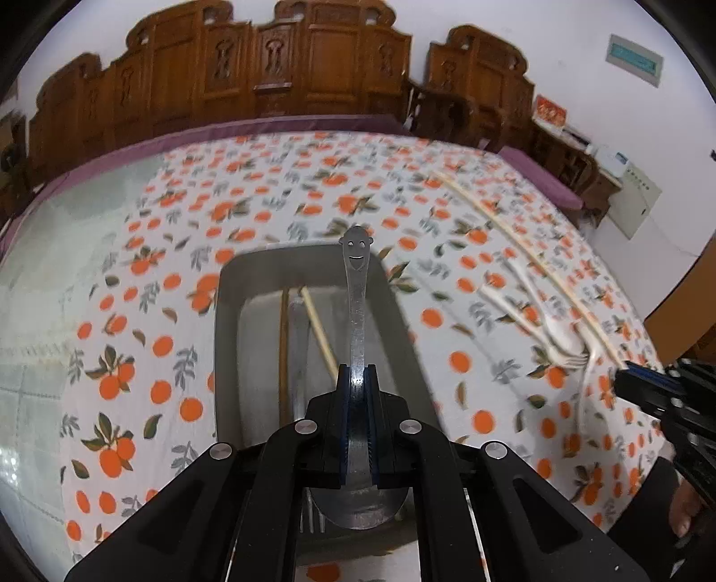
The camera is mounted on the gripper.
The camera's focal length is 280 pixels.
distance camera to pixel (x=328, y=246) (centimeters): 21.2
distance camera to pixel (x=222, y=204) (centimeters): 31.7
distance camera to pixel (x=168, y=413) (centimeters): 16.0
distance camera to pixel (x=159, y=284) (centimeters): 22.8
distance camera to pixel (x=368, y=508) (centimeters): 8.1
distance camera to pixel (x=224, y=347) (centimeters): 16.5
